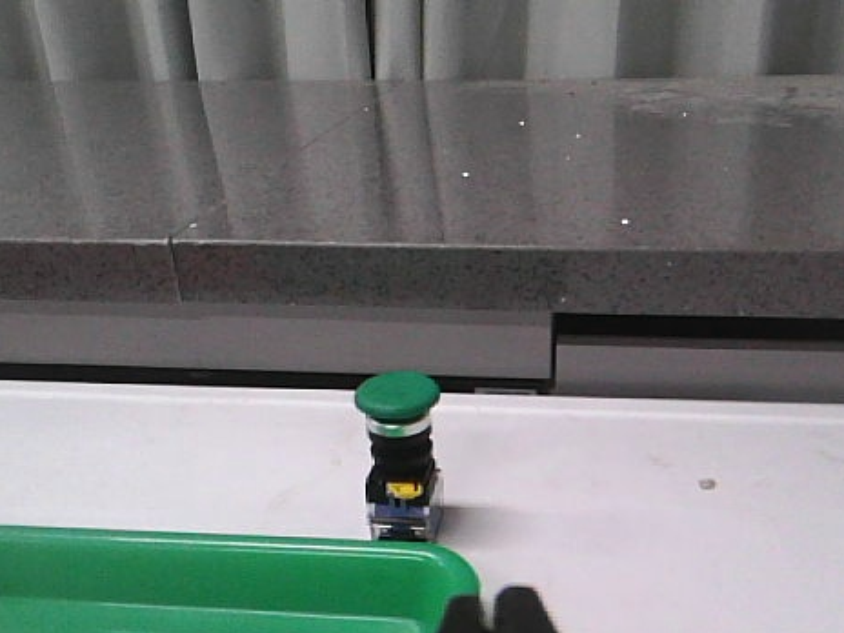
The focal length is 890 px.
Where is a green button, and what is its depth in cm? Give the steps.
Position in the image: (402, 395)
Edge pixels: (355, 397), (439, 397)
Apparent size = 439 − 355 = 84 px
True size ≈ 3.7 cm
Depth = focal length × true size ÷ apparent size = 890 × 3.7 ÷ 84 = 39.2 cm
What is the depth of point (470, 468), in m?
0.48
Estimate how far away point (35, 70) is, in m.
1.11
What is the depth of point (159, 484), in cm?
47.6
